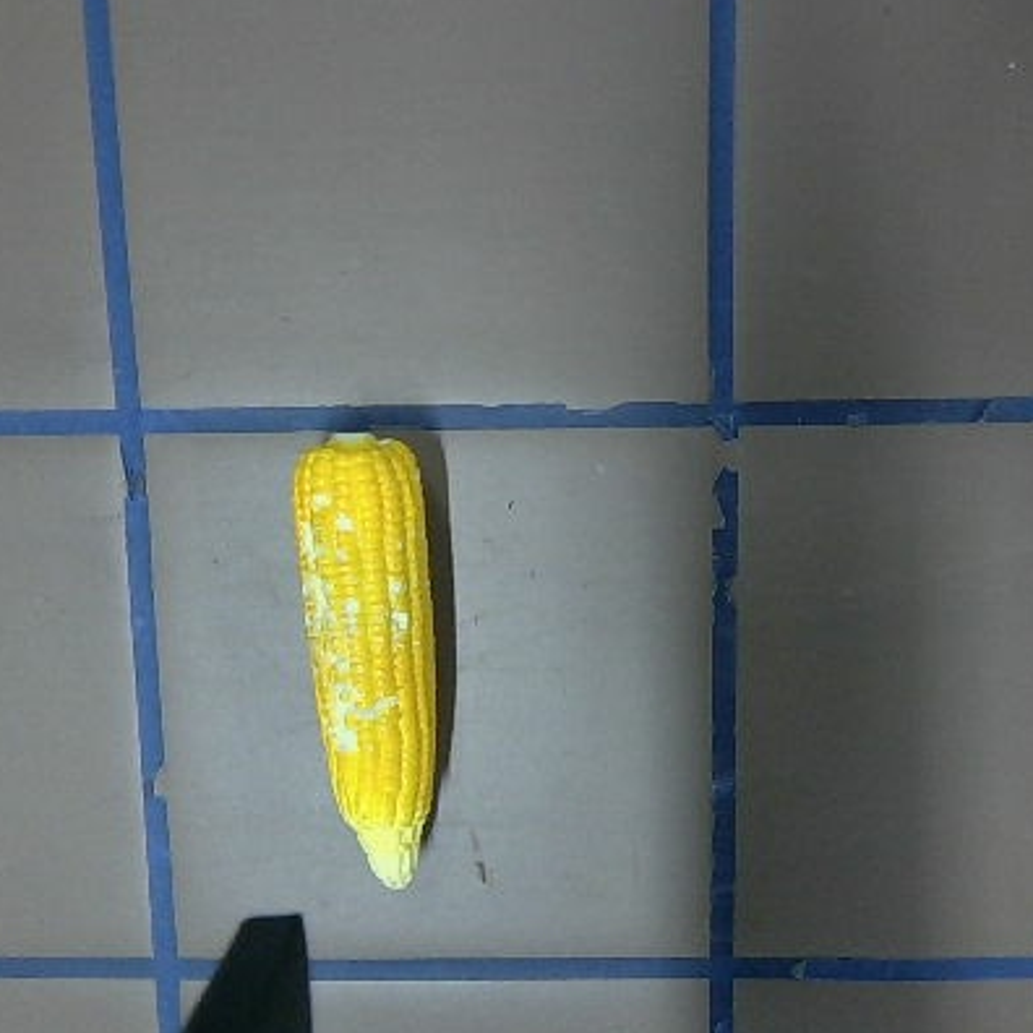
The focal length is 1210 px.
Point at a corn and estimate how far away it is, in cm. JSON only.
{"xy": [361, 520], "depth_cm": 43.8}
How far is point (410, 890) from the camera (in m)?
0.516
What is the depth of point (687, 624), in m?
0.495
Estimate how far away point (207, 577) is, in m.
0.495
